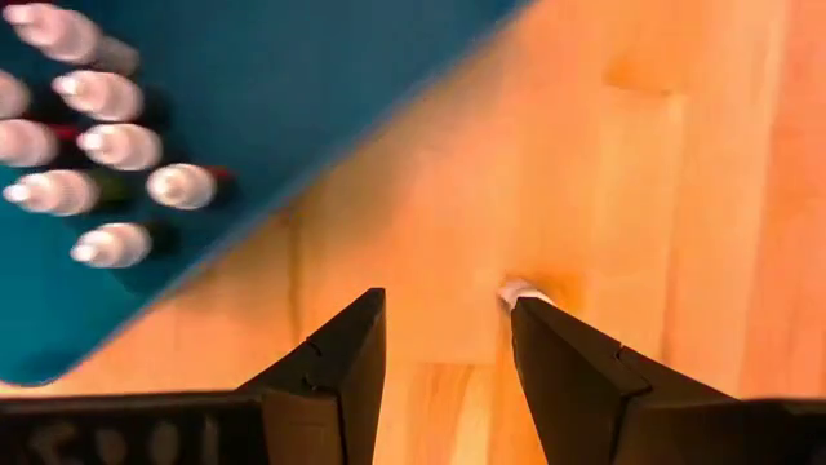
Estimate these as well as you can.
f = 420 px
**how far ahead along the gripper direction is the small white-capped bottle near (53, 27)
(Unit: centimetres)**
6.5 cm.

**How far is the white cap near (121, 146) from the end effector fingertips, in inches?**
5.4 in.

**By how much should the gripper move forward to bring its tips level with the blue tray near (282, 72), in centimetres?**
10.7 cm.

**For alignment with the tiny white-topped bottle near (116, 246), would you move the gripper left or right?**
Left.

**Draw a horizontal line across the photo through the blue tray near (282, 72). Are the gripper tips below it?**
Yes.

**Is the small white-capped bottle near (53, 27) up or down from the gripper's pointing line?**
Up.

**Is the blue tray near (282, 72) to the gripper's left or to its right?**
Left.

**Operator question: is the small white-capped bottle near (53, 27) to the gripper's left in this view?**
Yes.

